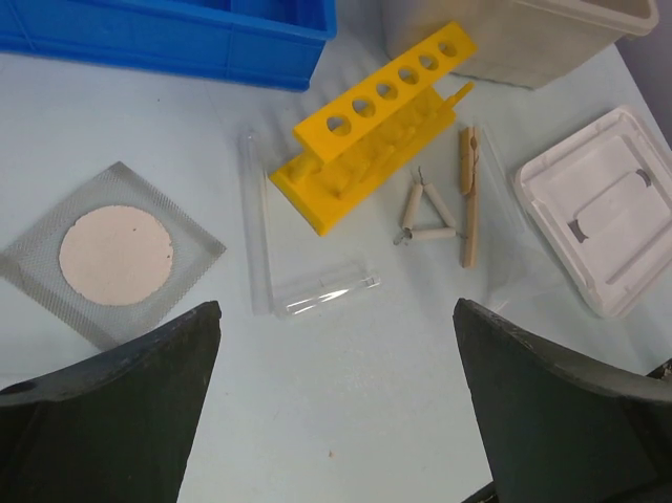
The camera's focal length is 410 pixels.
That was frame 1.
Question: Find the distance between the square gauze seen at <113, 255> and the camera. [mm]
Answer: 335 mm

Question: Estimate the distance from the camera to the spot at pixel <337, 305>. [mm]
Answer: 390 mm

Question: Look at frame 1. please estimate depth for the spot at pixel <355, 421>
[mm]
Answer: 366 mm

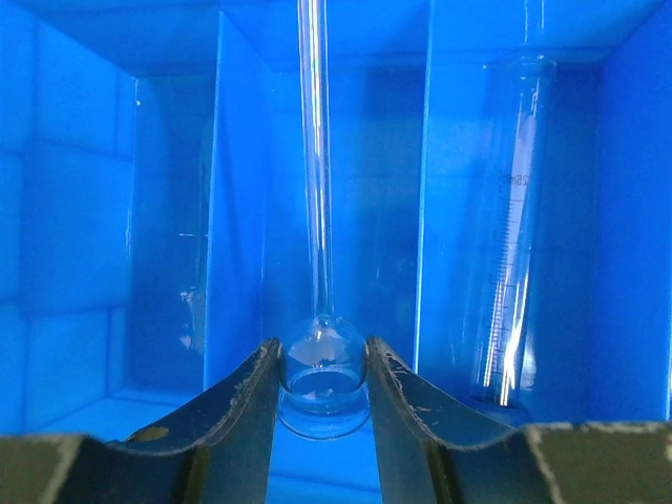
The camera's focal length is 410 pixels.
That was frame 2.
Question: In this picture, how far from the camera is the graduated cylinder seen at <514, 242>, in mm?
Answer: 188 mm

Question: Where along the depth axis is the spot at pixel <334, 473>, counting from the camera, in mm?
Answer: 151 mm

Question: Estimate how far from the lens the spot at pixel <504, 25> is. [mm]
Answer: 165 mm

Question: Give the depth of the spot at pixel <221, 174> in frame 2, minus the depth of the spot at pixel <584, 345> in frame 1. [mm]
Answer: -311 mm

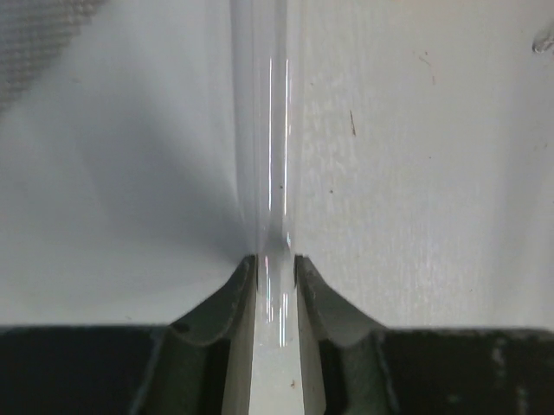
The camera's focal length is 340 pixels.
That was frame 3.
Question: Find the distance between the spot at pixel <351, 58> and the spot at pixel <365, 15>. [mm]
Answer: 15 mm

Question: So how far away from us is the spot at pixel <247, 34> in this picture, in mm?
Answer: 115 mm

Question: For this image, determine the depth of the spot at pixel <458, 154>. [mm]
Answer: 162 mm

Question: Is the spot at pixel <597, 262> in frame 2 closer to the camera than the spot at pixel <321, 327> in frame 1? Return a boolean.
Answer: true

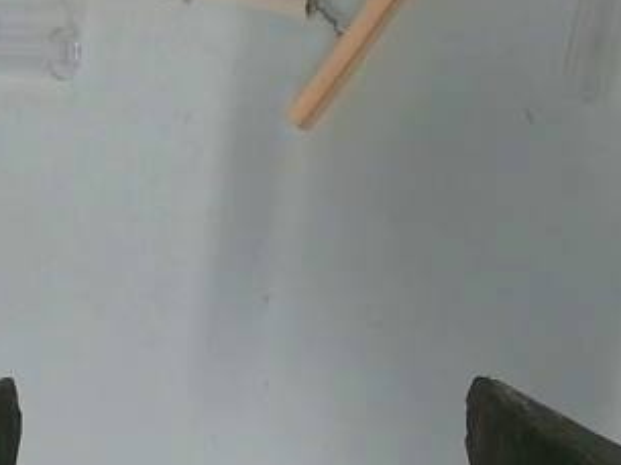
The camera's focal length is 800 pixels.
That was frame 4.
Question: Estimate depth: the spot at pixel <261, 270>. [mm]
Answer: 314 mm

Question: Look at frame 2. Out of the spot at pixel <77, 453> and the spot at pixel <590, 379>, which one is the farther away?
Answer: the spot at pixel <590, 379>

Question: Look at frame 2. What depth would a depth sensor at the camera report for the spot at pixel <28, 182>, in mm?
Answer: 167 mm

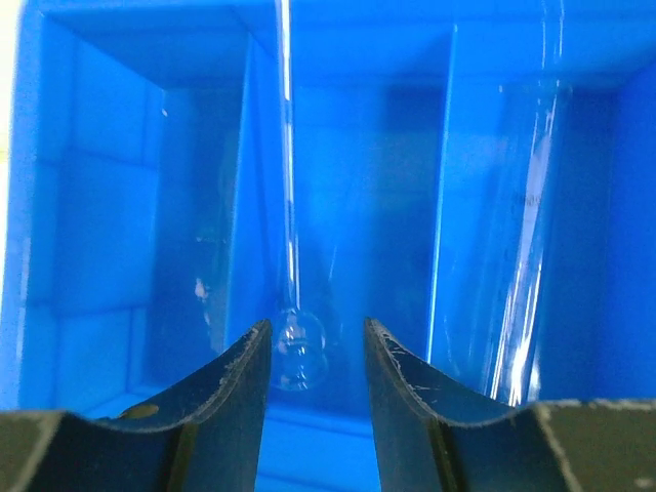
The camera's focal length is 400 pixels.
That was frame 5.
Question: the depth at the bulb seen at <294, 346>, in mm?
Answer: 216 mm

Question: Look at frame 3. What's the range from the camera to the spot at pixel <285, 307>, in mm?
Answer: 168 mm

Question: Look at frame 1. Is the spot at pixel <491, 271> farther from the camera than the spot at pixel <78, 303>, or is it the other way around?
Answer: the spot at pixel <491, 271>

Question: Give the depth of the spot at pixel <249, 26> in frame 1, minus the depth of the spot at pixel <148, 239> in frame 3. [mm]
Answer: 206 mm

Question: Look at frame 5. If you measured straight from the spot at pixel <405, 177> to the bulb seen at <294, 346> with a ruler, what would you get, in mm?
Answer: 106 mm

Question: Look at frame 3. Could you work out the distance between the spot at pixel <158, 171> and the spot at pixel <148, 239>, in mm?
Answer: 28 mm

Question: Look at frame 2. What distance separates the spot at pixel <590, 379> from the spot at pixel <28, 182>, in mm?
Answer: 258 mm

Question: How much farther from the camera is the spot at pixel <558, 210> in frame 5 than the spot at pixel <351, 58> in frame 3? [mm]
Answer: 53 mm

